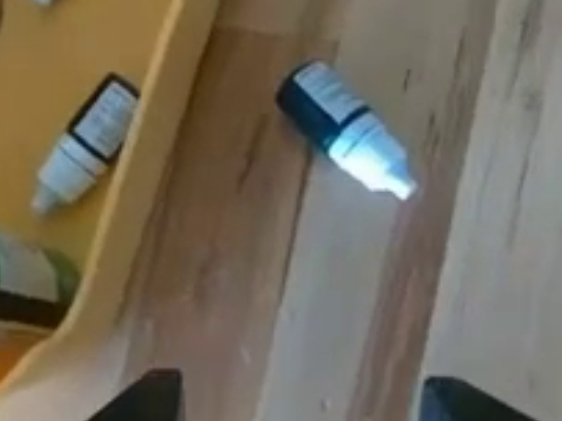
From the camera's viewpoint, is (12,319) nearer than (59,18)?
Yes

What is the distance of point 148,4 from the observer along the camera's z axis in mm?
300

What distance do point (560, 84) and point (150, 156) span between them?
0.403 ft

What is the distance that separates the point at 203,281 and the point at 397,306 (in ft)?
0.20

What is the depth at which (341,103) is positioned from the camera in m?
0.27

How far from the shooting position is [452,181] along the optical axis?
0.893 feet

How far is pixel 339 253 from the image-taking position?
0.899 feet

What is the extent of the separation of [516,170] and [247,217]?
8.2 centimetres

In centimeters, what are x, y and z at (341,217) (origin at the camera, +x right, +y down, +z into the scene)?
(1.8, 0.2, 27.6)

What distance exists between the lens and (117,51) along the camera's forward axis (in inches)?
11.78

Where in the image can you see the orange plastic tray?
(150,67)

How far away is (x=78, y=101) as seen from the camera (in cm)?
29.8

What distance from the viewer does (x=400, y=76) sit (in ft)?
0.93

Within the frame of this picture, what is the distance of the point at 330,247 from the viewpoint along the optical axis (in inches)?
10.82

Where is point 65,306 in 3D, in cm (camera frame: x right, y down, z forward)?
(-6.5, 2.9, 26.4)

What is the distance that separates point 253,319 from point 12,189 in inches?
3.67

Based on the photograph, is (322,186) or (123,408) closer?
(123,408)
